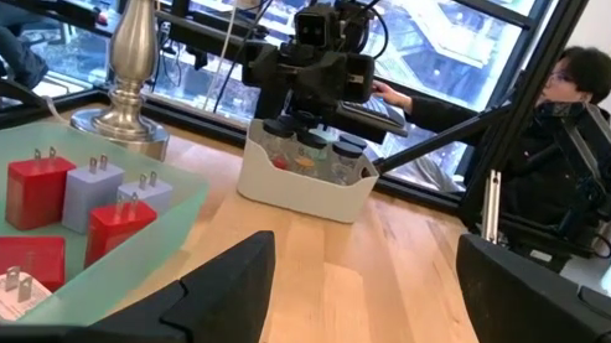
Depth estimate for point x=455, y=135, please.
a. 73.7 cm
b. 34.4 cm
a

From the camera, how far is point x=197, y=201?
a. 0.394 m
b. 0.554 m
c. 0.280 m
a

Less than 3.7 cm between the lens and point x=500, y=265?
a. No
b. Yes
a

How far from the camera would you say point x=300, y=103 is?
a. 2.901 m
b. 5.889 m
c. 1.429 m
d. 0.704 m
d

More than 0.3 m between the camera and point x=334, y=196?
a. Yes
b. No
a

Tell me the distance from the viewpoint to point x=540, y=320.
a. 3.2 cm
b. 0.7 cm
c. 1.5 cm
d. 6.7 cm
d

